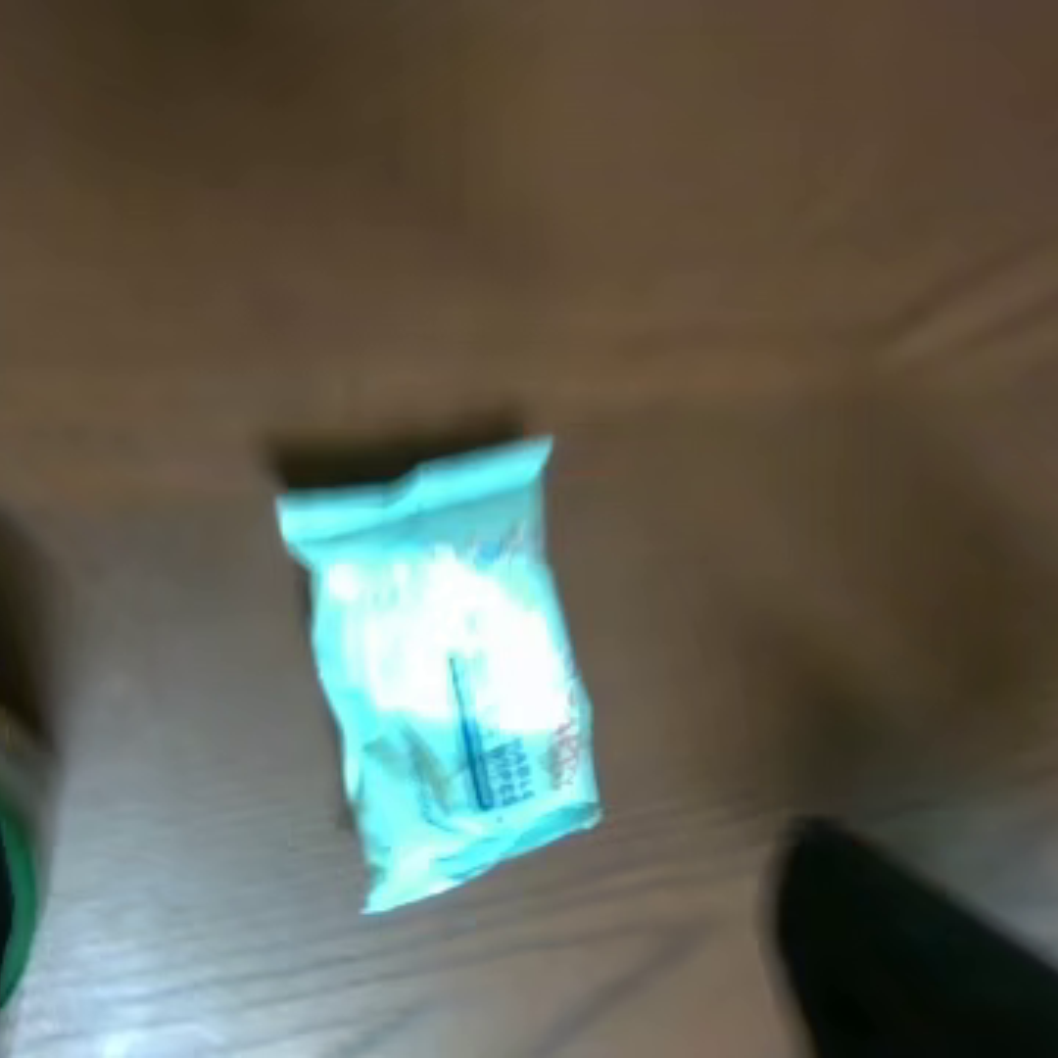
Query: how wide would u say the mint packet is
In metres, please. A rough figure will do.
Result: 0.07 m
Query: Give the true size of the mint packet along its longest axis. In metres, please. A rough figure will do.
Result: 0.12 m
